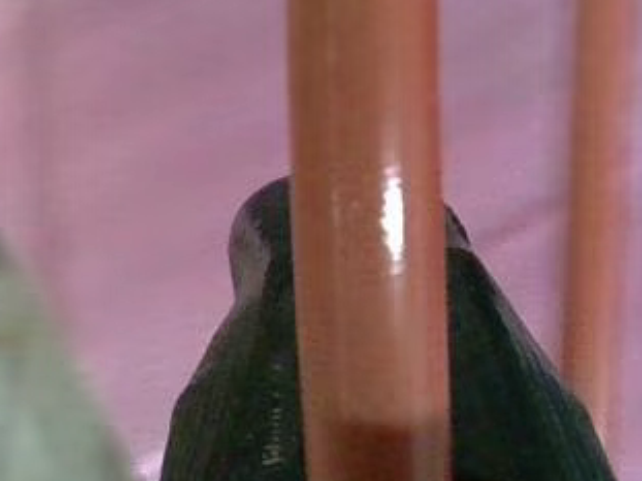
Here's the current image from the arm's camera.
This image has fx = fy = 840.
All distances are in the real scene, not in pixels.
Straight-line distance, the spot at column 302, row 73 to the spot at column 232, row 389: 1in.
Straight-line distance, the spot at column 401, row 358 to the spot at column 98, row 298: 12in.
Straight-line distance, the spot at column 364, row 91 to the spot at column 298, row 395: 1in.
The spot at column 364, row 91 sits 2in from the camera.
Measured from the camera, the farther of the spot at column 19, row 397 and the spot at column 232, row 389 is the spot at column 19, row 397.
Between the spot at column 98, row 298 and the spot at column 401, row 358, the object deeper in the scene is the spot at column 98, row 298.
